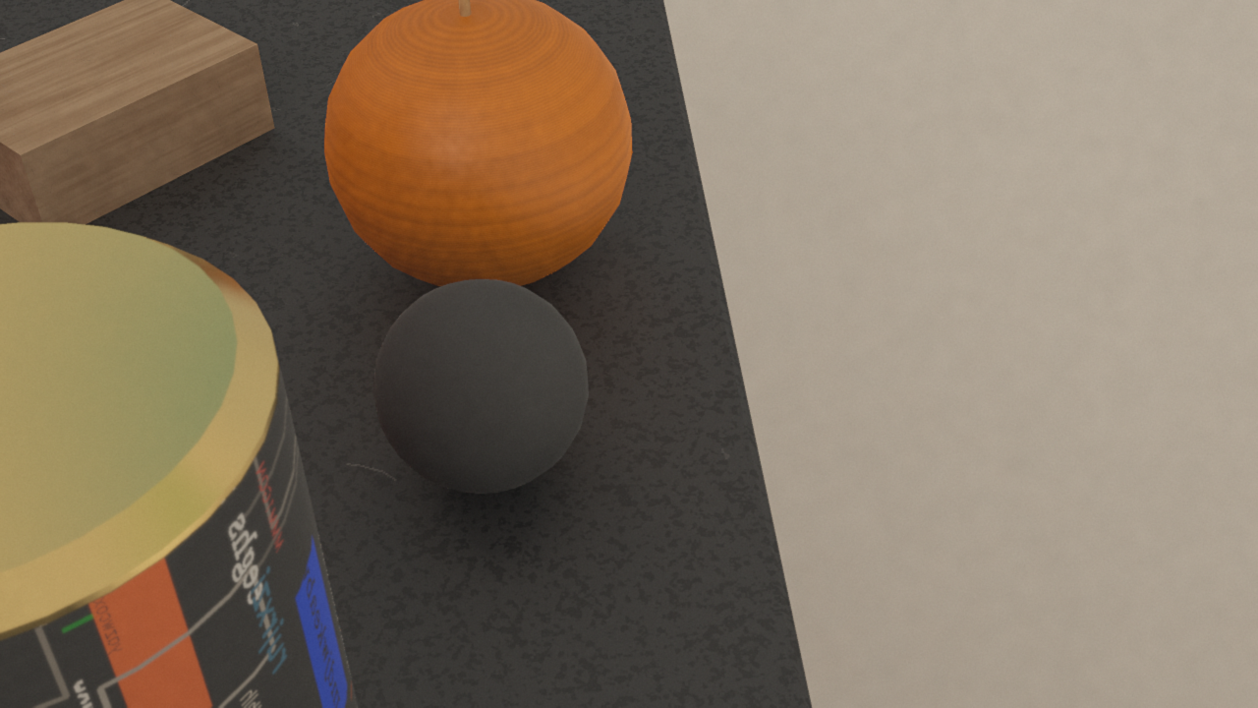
**Question:** Can you tell me whether the point at 864,509 or the ball near 481,385 is closer to the camera?
**Answer:** The ball near 481,385, by the look of it.

**Question:** Work out how far the point at 224,267 is from the camera's viewpoint.
**Answer:** About 383 mm.

**Question:** Using depth, how far is the ball near 481,385 from the point at 433,331?
**Answer:** Roughly 14 mm.

**Question:** The point at 24,488 is less than 70 mm from camera, true?
**Answer:** no

**Question:** Does the point at 86,552 lie beyond 100 mm of the camera?
**Answer:** yes

**Question:** Tell me how much more distant the point at 433,331 is than the point at 202,308.
**Answer:** Approximately 106 mm.

**Question:** From this vantage point, how far off is the point at 1188,646?
**Answer:** That's 1147 mm.

